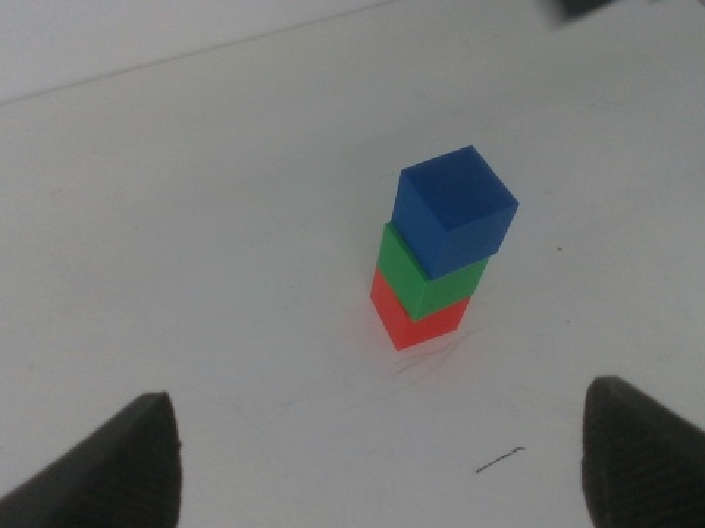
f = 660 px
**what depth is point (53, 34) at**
~22.9 inches.

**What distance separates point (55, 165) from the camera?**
~22.8 inches.

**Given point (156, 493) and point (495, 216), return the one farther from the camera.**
Point (495, 216).

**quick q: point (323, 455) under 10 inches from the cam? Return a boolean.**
False

